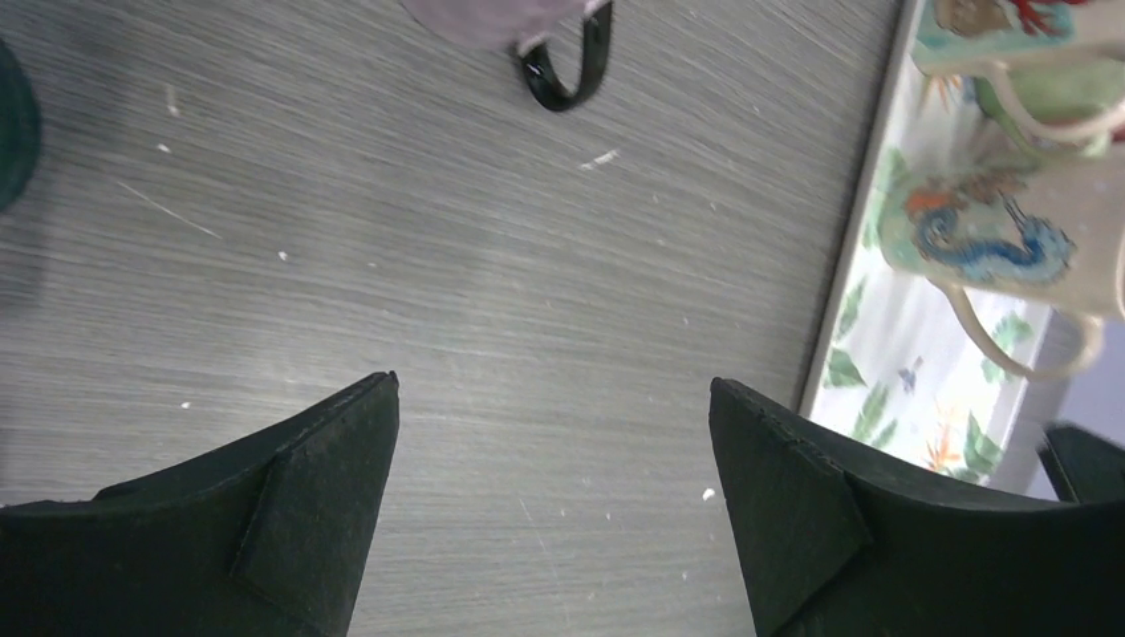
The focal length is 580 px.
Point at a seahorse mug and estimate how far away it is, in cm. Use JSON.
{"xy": [1010, 228], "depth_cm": 32.8}
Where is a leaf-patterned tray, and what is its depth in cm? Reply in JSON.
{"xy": [908, 390], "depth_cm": 47.4}
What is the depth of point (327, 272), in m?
0.25
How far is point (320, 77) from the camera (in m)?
0.23
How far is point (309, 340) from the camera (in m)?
0.25
